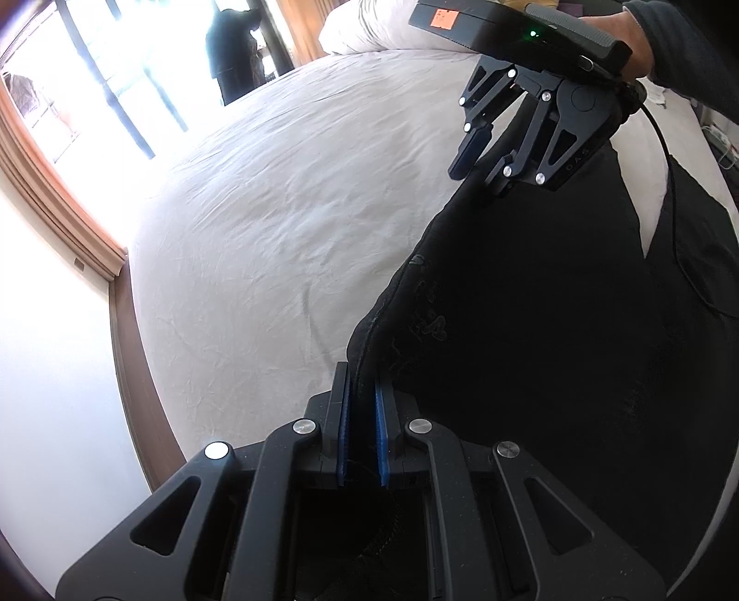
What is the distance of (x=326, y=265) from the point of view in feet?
0.896

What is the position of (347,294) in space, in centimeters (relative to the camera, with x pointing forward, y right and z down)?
(25.0, -1.4, -0.5)

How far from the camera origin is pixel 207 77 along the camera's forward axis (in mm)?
1586

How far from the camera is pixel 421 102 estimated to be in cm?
44.5

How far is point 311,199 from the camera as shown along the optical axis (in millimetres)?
339

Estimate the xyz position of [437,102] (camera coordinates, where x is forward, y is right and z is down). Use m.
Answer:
(0.435, 0.138, -0.371)

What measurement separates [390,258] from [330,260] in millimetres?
58

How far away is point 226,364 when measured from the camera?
0.782 ft

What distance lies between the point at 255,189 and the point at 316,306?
0.830 ft

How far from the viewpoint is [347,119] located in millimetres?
458

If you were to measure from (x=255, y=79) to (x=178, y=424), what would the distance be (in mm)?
2168

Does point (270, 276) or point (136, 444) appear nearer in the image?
point (270, 276)

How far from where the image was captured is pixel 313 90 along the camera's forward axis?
2.114 feet

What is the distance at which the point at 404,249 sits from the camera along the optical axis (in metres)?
0.263

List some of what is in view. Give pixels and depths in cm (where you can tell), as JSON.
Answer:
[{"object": "pillow", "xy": [369, 27]}, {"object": "white bedsheet", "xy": [286, 231], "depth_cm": 31.5}, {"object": "dark hanging garment", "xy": [231, 55]}]

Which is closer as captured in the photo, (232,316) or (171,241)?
(232,316)

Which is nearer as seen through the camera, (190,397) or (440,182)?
(190,397)

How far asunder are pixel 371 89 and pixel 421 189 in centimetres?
43.3
